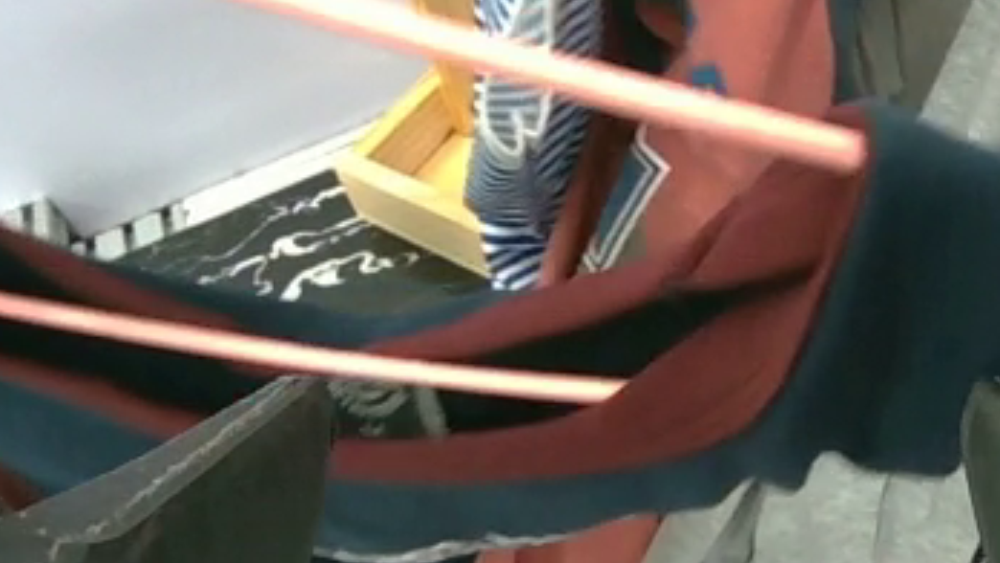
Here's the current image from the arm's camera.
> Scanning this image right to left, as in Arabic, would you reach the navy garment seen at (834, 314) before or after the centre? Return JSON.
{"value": "before"}
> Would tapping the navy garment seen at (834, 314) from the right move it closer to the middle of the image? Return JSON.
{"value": "yes"}
